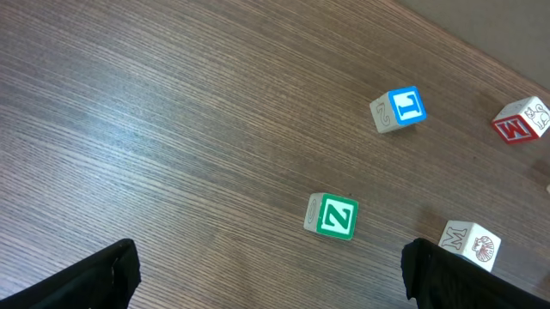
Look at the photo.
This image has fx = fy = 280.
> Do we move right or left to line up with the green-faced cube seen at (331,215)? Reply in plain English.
From the hand's current position, the green-faced cube seen at (331,215) is to the right.
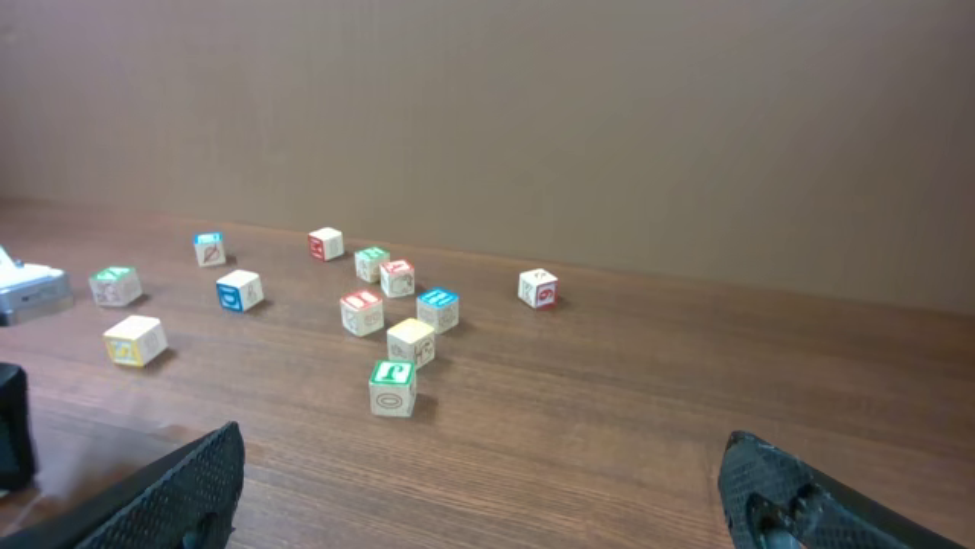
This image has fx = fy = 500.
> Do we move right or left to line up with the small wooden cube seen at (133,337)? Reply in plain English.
From the hand's current position, the small wooden cube seen at (133,337) is to the left.
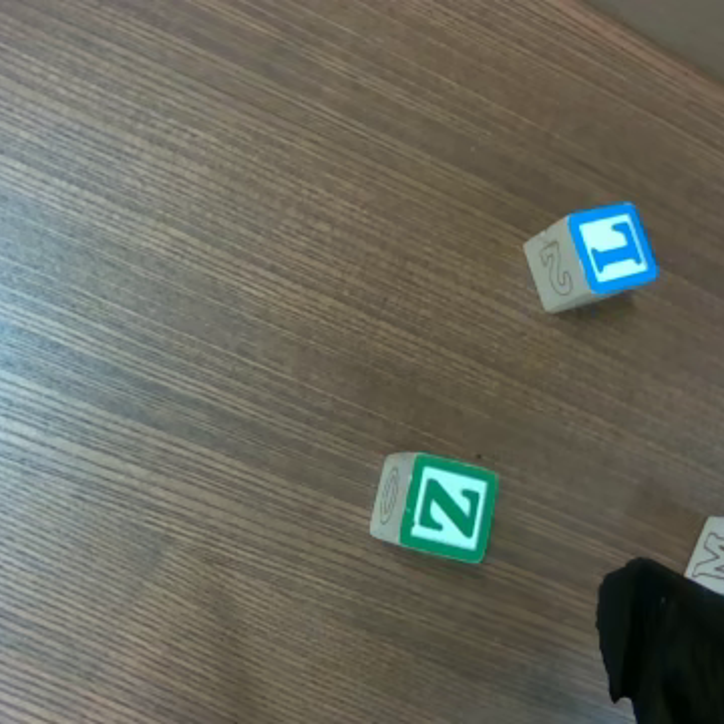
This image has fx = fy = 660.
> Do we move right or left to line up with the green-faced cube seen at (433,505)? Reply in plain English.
From the hand's current position, the green-faced cube seen at (433,505) is to the right.
